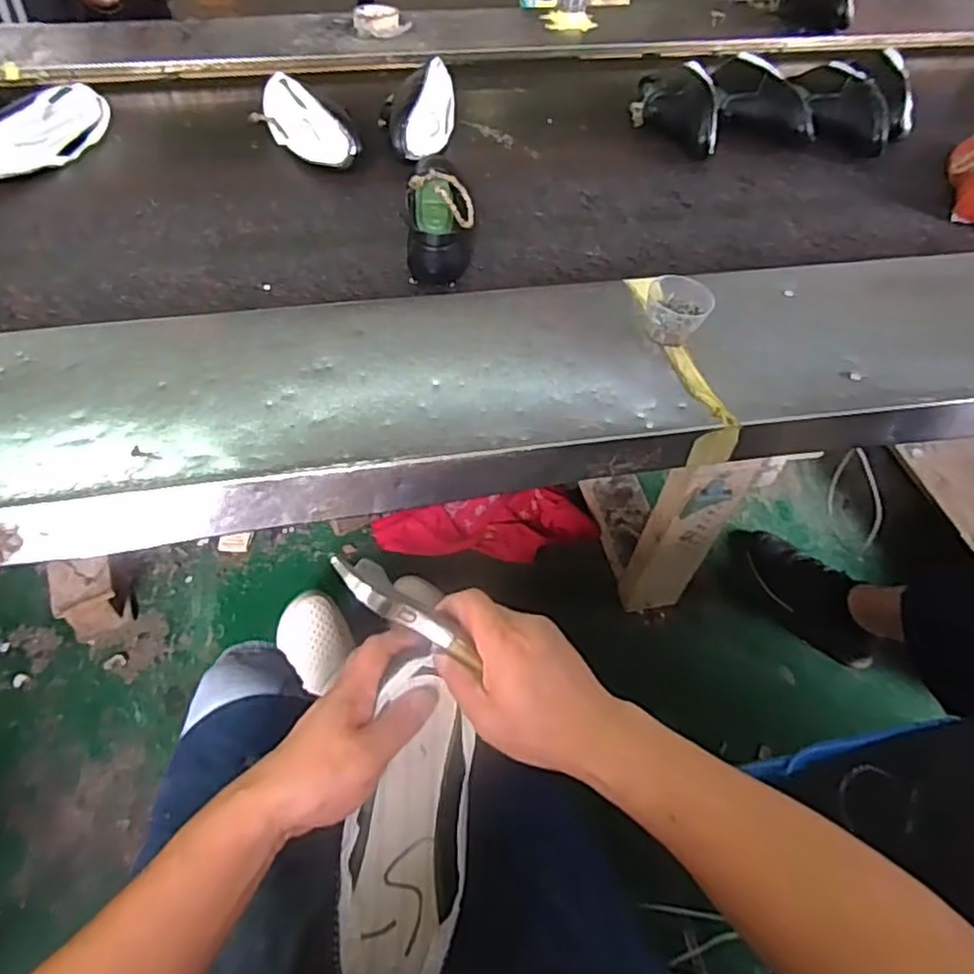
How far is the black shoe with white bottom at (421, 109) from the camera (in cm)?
101.5
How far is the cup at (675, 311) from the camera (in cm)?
69.1
